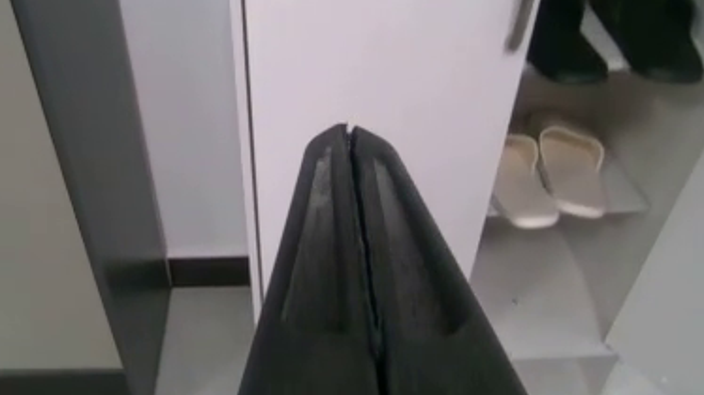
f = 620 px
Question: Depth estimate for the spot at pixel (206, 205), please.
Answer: ~96.8 centimeters

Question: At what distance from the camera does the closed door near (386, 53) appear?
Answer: ~53.1 centimeters

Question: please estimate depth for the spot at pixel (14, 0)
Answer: ~46.2 centimeters

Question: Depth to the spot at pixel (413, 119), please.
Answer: ~57.7 centimeters

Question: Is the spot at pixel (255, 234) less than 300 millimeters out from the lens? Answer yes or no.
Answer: no

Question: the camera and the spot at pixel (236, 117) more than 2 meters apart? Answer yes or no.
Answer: no

